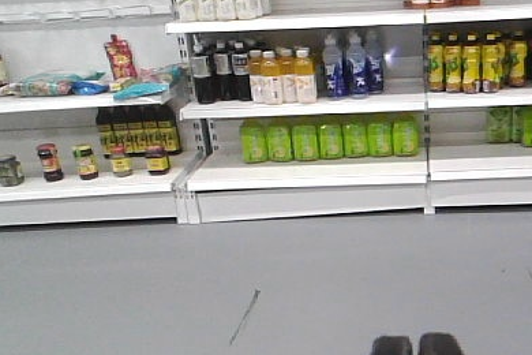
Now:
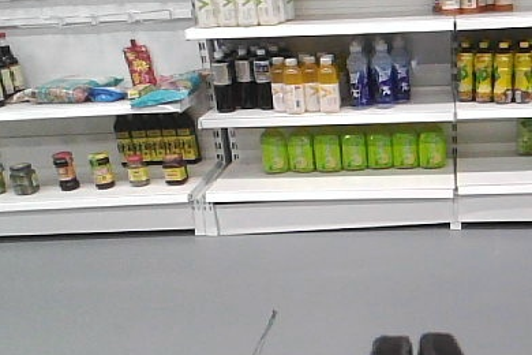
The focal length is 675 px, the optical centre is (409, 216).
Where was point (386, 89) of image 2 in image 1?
[361, 80]
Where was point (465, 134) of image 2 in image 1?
[437, 123]
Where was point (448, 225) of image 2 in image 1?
[421, 210]
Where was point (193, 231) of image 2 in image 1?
[175, 219]
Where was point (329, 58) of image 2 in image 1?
[305, 50]
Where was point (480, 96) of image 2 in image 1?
[450, 86]
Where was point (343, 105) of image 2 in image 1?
[319, 96]
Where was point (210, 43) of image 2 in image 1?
[189, 37]
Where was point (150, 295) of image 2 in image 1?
[137, 278]
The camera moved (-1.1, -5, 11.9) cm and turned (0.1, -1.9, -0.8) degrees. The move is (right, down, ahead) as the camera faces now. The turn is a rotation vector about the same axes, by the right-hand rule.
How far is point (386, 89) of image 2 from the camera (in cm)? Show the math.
Same point in image 1: (361, 80)
Lens distortion: small
With the camera's turn undone = (361, 80) rotated by (-0.1, 1.9, 0.8) degrees = (385, 81)
Shift in y = 81 - 89 = -8 px, too small to triangulate
Depth: about 237.0 cm
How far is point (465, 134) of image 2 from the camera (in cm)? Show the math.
Same point in image 1: (437, 123)
Lens distortion: small
With the camera's turn undone = (437, 123) rotated by (-0.1, 1.9, 0.8) degrees = (461, 125)
Shift in y = 125 - 134 = -9 px, too small to triangulate
Depth: about 267.9 cm
